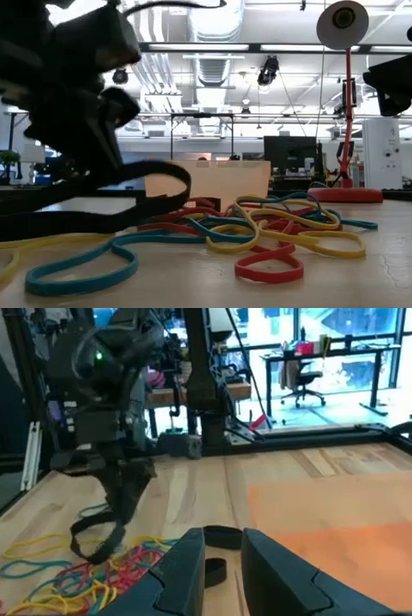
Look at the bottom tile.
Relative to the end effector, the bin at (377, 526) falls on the right.
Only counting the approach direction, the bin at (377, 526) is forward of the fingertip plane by 289 mm.
